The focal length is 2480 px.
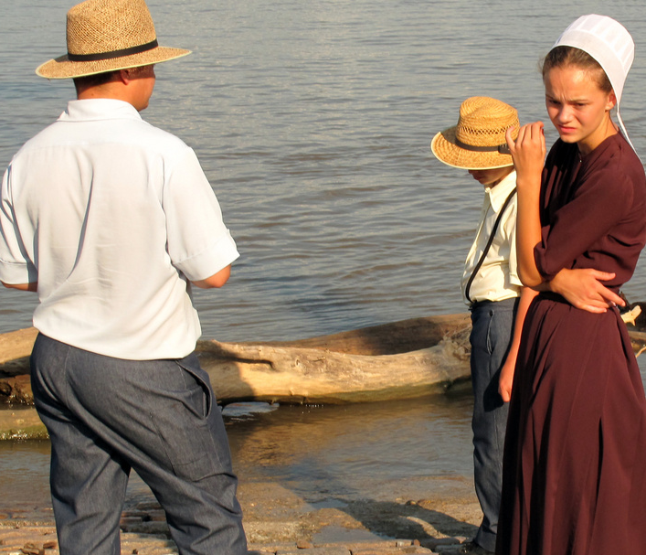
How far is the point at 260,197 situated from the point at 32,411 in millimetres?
12847

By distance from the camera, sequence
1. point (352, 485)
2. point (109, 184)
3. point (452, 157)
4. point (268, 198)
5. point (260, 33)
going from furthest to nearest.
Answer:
point (260, 33) > point (268, 198) > point (352, 485) > point (452, 157) > point (109, 184)

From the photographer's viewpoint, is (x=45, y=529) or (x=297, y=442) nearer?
(x=45, y=529)

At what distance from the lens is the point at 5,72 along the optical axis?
40.2 metres

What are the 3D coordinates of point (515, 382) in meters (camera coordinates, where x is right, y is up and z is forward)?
(0.57, -0.31, 7.26)

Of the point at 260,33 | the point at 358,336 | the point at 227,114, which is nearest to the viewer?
the point at 358,336

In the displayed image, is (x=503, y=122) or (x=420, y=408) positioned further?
(x=420, y=408)

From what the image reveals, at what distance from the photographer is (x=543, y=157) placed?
6951 mm

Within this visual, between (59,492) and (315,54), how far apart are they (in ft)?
119

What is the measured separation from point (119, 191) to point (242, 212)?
21590mm

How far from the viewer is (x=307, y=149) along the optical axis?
32.9 meters

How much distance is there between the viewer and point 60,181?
678 cm

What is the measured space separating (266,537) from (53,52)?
1219 inches

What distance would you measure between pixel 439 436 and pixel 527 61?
2562 centimetres

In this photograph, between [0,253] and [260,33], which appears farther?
[260,33]

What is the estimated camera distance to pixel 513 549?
716 centimetres

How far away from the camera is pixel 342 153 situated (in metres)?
32.6

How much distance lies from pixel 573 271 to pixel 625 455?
1.78ft

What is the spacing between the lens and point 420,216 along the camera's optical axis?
2817cm

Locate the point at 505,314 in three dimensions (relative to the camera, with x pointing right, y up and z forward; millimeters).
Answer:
(743, -149, 10060)

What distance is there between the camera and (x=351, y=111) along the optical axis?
36.4 m

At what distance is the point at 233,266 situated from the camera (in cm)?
2438

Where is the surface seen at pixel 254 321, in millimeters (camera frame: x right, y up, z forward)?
(-606, -388, 21929)
